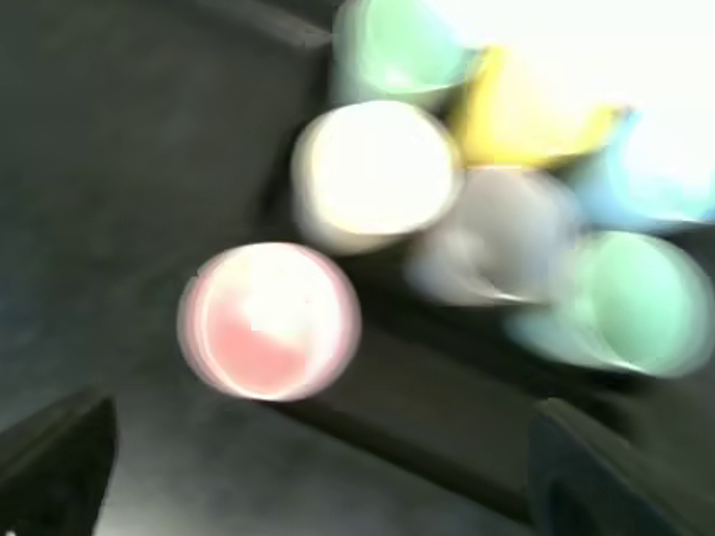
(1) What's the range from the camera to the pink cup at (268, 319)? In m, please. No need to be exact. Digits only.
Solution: 0.28
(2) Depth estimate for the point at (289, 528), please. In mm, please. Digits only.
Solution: 327
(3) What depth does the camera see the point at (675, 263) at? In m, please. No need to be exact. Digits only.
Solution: 0.34
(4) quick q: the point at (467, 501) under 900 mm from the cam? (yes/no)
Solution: yes
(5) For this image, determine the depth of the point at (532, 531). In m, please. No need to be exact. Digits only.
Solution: 0.36
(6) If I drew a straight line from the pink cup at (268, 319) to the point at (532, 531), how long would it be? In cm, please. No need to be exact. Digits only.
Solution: 23
